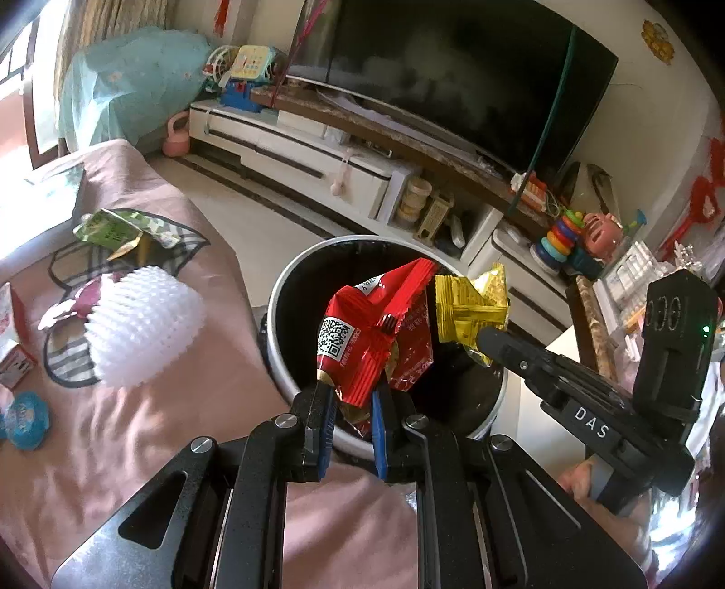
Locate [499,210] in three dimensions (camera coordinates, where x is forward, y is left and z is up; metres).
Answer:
(0.800, -0.498, 0.290)

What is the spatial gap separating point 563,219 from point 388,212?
0.641m

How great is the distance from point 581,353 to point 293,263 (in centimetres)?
60.3

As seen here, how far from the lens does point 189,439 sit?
0.136m

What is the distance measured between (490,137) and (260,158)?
0.942 meters

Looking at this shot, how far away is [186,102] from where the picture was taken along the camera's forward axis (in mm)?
1031

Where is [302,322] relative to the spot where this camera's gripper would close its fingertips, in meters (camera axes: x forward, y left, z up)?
(0.104, 0.039, 0.014)

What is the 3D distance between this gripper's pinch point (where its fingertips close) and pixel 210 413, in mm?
97

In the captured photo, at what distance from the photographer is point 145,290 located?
14.2cm

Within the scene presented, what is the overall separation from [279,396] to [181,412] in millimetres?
67

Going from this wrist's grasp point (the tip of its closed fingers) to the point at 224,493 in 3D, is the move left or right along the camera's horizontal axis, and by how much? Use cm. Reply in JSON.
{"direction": "left", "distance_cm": 3.6}

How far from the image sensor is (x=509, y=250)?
0.830 meters

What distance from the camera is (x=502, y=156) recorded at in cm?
82.8

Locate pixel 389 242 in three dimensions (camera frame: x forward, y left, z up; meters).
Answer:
(0.272, -0.040, 0.055)

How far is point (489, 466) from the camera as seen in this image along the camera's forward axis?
5.7 centimetres

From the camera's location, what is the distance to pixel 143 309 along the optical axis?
0.135 metres

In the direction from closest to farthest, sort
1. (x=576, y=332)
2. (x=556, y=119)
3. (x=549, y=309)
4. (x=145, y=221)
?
(x=145, y=221)
(x=576, y=332)
(x=556, y=119)
(x=549, y=309)

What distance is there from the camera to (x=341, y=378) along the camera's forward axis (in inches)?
3.80

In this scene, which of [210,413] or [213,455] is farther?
[210,413]

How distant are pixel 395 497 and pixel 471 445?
0.121m

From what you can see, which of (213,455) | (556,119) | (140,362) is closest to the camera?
(213,455)

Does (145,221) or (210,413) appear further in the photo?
(145,221)

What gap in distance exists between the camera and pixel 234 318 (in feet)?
0.644

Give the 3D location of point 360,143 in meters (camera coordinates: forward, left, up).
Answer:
(0.997, -0.048, 0.616)

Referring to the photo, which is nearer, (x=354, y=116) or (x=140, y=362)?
(x=140, y=362)

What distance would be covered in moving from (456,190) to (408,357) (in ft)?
3.501

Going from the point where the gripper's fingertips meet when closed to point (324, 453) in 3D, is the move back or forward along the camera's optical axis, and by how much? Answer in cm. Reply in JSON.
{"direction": "back", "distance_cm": 5.9}
